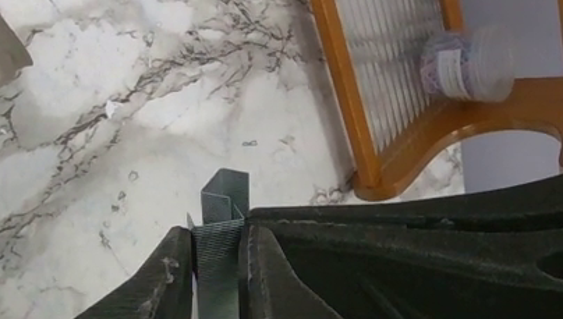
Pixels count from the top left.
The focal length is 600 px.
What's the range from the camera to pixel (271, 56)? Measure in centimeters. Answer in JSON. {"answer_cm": 39}
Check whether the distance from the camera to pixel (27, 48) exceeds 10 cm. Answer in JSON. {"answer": true}
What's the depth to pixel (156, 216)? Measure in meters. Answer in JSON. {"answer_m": 0.32}
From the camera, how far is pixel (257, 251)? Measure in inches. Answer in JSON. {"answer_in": 5}
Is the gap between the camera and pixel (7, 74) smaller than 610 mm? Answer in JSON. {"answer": true}
